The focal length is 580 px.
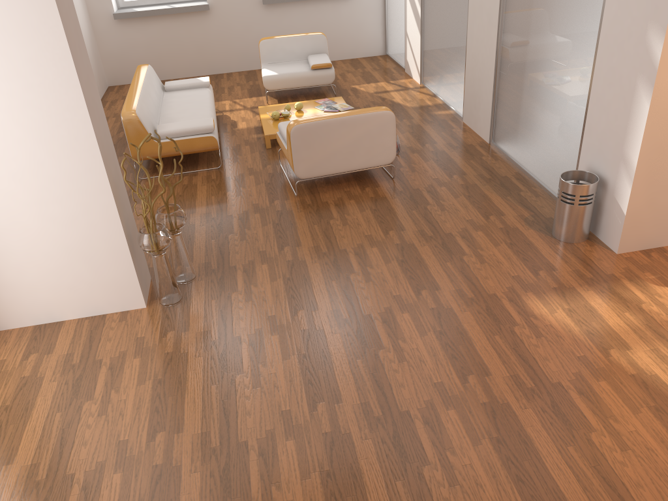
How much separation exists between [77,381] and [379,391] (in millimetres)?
1673

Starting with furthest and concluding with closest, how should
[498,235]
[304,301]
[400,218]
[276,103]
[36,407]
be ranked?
[276,103] → [400,218] → [498,235] → [304,301] → [36,407]

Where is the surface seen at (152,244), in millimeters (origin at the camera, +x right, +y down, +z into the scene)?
(-1094, -33, 3482)

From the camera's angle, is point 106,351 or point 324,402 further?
point 106,351

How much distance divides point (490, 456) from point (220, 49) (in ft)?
25.0

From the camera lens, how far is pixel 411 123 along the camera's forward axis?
6382mm

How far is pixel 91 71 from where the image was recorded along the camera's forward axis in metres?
3.28

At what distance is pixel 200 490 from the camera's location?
2.56 m

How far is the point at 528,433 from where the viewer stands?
8.85 feet

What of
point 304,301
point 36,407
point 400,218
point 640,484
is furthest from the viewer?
point 400,218

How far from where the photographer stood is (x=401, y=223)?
4.48 meters

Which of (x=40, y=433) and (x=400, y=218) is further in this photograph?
(x=400, y=218)

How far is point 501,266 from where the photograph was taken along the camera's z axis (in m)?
3.89

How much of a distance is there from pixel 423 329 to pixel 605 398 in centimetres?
101

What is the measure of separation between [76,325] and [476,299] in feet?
8.24

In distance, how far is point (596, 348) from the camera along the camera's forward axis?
315 centimetres

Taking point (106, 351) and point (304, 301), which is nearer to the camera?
point (106, 351)

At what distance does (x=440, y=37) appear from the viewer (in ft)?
21.9

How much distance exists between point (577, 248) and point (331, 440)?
231 cm

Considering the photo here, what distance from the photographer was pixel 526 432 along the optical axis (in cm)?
270

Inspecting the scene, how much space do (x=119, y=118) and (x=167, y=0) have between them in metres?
2.38

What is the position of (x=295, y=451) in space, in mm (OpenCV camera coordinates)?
(-178, 939, 2699)

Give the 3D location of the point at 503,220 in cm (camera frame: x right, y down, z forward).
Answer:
(130, -23, 441)
